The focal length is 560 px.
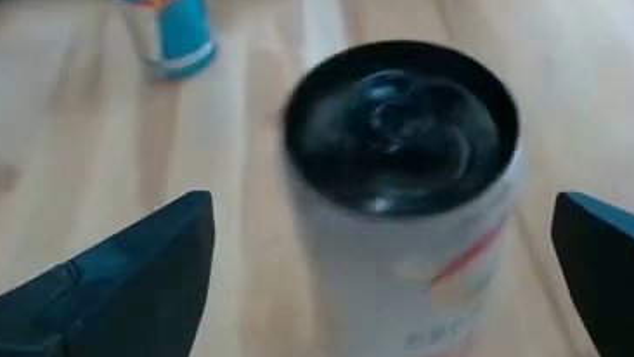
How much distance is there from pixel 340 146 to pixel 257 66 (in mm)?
269

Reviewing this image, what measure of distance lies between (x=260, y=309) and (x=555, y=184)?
0.17m

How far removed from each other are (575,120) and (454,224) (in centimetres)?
24.4

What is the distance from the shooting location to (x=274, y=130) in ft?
1.13

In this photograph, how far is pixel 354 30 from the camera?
0.40 meters

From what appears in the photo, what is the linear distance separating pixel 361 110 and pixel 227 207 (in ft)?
0.63

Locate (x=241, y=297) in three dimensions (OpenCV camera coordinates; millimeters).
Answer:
(-36, 56, 280)

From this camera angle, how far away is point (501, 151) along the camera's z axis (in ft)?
0.40

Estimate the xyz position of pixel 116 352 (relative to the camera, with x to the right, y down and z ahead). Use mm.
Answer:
(-24, 21, 72)

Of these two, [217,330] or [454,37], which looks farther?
[454,37]

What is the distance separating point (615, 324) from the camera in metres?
0.09

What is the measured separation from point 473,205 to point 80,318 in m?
0.08

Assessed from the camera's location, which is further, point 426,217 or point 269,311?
point 269,311

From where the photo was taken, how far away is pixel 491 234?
13.0 centimetres

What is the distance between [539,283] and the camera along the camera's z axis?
0.870 feet

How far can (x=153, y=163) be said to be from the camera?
0.34 meters

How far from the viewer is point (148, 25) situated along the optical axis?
0.34m

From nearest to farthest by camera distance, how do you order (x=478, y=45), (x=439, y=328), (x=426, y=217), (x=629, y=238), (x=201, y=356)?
1. (x=629, y=238)
2. (x=426, y=217)
3. (x=439, y=328)
4. (x=201, y=356)
5. (x=478, y=45)

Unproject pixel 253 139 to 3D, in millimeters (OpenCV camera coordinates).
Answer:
(-38, -24, 343)

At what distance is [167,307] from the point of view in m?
0.09

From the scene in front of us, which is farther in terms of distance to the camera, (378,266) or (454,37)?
(454,37)

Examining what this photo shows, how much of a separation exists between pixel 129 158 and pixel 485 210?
27.1 centimetres

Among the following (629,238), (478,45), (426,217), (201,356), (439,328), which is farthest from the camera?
(478,45)
